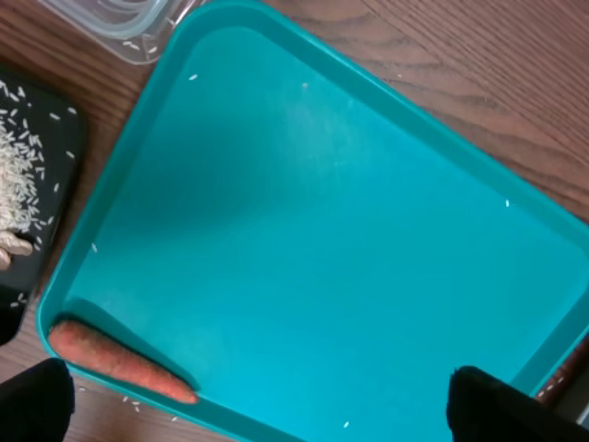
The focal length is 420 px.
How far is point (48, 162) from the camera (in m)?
0.290
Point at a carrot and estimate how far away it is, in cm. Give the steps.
Pixel: (82, 344)
Edges: (50, 329), (196, 402)
Apparent size = √((196 - 50)² + (402 - 329)²) = 163 px
Real size ≈ 12.9 cm
Depth = focal length · real size / apparent size = 420 · 12.9 / 163 = 33.2 cm
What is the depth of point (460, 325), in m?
0.362
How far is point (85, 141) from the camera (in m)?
0.291
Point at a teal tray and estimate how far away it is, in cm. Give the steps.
Pixel: (331, 260)
Edges: (219, 430), (426, 115)
Apparent size = √((426 - 219)² + (430 - 115)²) = 377 px
Real size ≈ 30.0 cm
Depth = focal length · real size / apparent size = 420 · 30.0 / 377 = 33.4 cm
